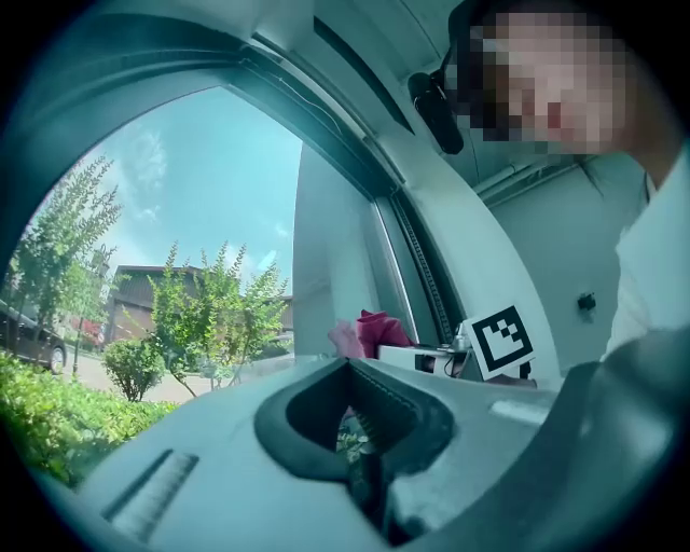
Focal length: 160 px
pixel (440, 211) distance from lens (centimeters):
53
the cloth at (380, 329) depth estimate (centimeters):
22
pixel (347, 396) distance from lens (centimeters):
10
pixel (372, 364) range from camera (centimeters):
9
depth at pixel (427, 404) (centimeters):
5
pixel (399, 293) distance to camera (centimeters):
50
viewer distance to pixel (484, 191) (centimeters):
141
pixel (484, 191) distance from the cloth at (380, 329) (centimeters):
220
